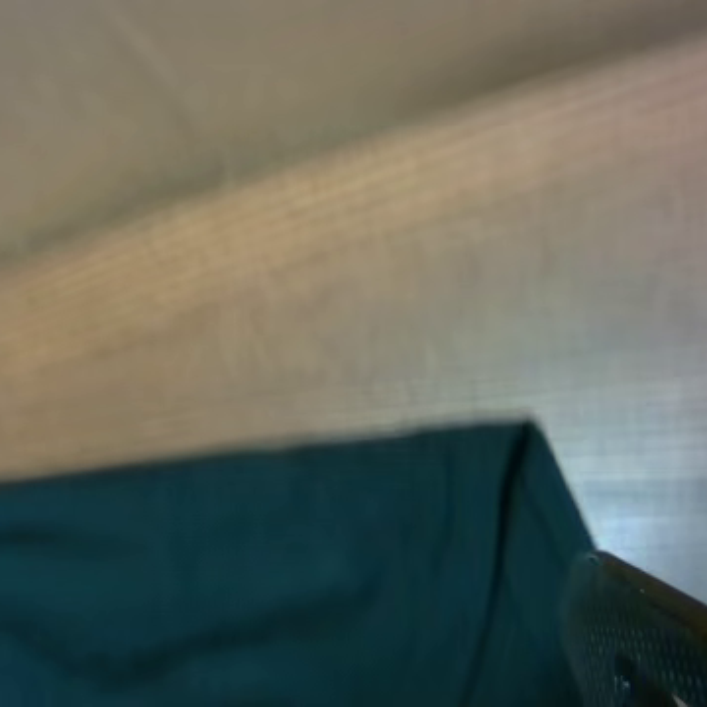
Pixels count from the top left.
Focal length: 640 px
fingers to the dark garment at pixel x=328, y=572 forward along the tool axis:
101mm
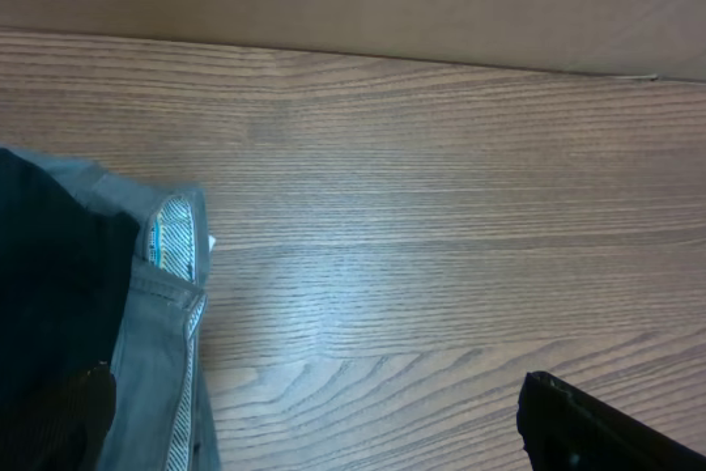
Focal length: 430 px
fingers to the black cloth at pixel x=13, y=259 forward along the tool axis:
82mm
